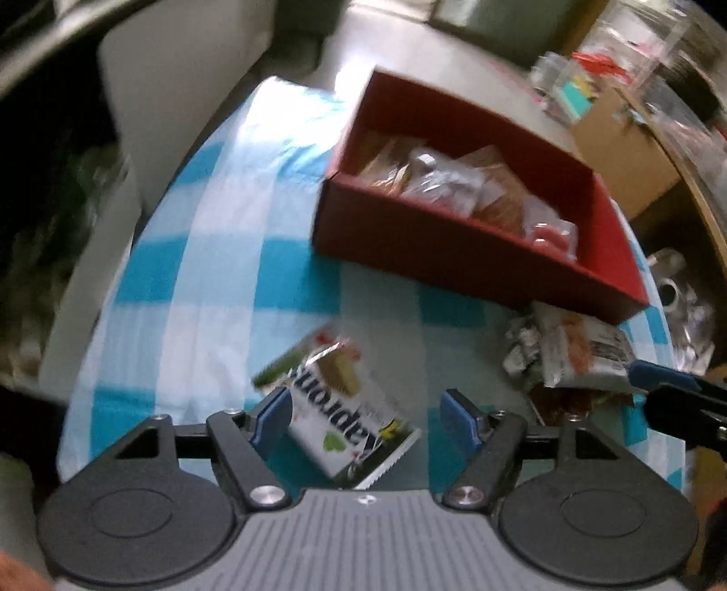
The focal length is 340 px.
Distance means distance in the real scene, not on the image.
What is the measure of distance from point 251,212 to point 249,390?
12.8 centimetres

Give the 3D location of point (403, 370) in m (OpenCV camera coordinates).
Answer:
(0.024, 0.033, 0.211)

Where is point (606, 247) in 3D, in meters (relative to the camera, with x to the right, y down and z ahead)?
(0.246, -0.072, 0.277)

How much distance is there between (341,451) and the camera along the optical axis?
0.545ft

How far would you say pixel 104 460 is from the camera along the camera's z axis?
0.059 meters

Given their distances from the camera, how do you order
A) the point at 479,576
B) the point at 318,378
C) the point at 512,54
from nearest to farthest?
the point at 479,576 < the point at 318,378 < the point at 512,54

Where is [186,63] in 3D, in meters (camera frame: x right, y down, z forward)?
(-0.237, -0.336, 0.306)

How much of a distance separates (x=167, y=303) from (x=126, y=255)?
8.21 inches

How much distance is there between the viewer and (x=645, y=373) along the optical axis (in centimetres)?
15.9

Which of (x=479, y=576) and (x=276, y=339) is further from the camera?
(x=276, y=339)

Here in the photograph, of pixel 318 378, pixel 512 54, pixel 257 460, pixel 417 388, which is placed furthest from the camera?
pixel 512 54

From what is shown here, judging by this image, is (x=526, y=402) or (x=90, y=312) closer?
(x=526, y=402)

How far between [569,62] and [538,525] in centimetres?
183.3

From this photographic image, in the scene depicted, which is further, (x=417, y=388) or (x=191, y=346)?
(x=417, y=388)

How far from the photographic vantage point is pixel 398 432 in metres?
0.179

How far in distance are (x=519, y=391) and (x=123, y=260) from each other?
1.368 feet

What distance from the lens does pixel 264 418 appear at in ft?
0.337

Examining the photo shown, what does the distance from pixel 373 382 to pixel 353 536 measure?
5.35 inches

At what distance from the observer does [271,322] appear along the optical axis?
0.200 metres

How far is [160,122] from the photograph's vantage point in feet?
1.031

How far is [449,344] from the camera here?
0.227 m

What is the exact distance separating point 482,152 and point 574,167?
0.401 ft

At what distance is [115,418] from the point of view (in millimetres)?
158
